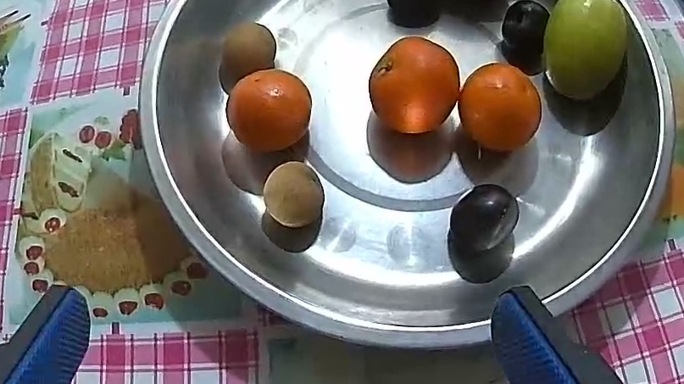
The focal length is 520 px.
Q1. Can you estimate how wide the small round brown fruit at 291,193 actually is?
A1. about 0.024 meters

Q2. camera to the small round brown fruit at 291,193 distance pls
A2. about 0.207 meters

